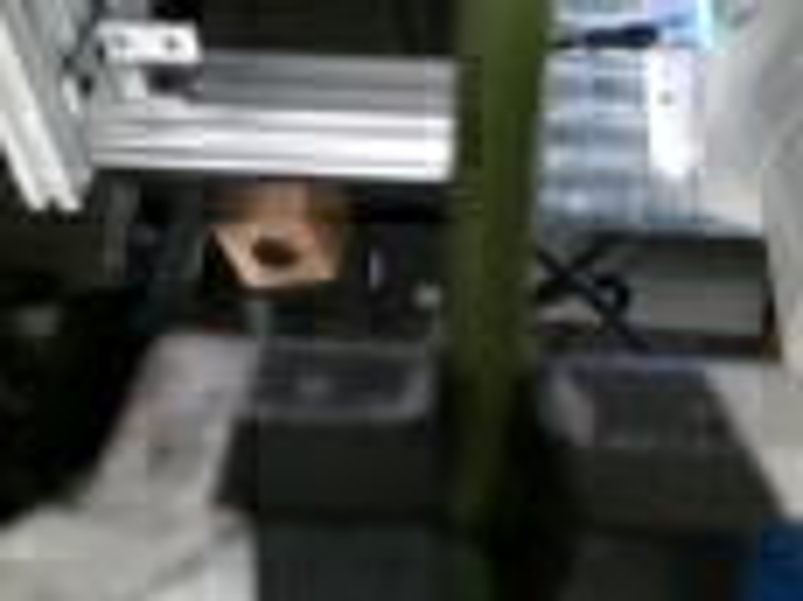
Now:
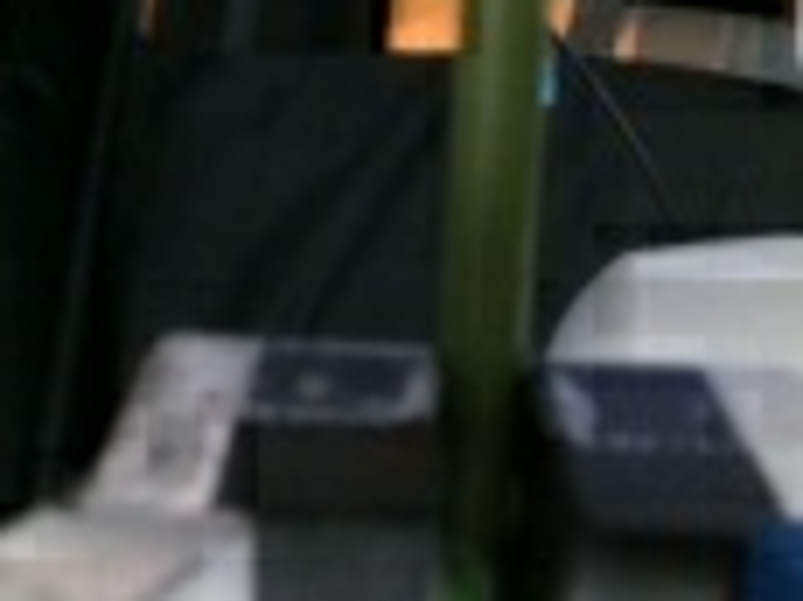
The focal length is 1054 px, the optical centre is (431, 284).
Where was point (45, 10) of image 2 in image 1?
[42, 422]
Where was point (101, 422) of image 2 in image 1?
out of view
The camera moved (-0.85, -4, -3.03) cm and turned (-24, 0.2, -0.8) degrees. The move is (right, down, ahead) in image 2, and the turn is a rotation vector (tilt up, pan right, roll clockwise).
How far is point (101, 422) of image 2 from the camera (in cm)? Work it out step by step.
In image 1: out of view, so can't triangulate
Depth by eye ≈ 100.6 cm
